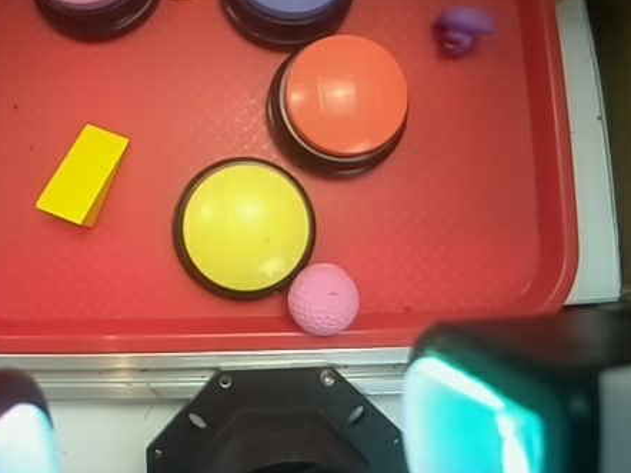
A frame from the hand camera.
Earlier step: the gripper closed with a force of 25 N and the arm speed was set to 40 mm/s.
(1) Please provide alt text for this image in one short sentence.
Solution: Colorful round buttons, a wedge block and a dimpled ball rest on a tray, viewed from a robot's gripper camera.
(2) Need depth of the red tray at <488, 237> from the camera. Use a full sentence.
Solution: Along the camera's viewing axis, the red tray at <488, 237> is 320 millimeters out.
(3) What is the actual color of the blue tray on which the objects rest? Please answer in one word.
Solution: Red
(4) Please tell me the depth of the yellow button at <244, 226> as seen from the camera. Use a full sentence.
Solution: The depth of the yellow button at <244, 226> is 261 millimeters.
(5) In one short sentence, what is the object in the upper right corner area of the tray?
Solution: It is a small, blurry purple object with a rounded, irregular shape.
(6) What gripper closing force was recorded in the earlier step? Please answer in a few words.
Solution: 25 N
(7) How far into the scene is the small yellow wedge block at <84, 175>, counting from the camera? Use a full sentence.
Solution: The camera is separated from the small yellow wedge block at <84, 175> by 263 millimeters.
